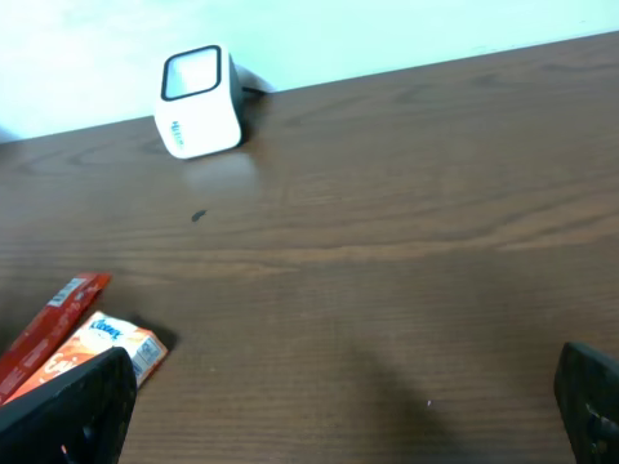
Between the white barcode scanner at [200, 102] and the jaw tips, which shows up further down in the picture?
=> the jaw tips
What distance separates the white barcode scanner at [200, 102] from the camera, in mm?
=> 443
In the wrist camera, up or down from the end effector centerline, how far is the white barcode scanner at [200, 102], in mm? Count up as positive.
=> +11
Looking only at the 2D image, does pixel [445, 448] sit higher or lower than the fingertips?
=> lower
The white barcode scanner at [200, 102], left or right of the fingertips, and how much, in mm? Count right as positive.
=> -149
